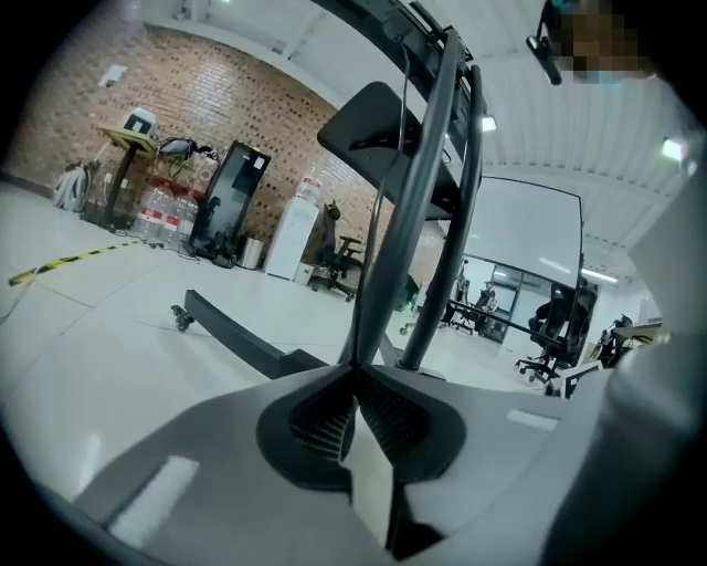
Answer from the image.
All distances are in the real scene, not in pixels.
* **line length the spot at x=248, y=205 to the spot at x=436, y=276:** 5 ft
* **the spot at x=248, y=205 distance to camera:** 4 ft
* **the spot at x=305, y=229–the spot at x=352, y=263 distance:** 2 ft
* **Distance (the spot at x=426, y=271, the spot at x=365, y=230):** 8 ft
* **depth gap the spot at x=426, y=271 vs the spot at x=304, y=326:** 11 ft
* **the spot at x=352, y=263 camera depth:** 6 ft
* **lens-to-spot at x=305, y=229 distance:** 5 ft
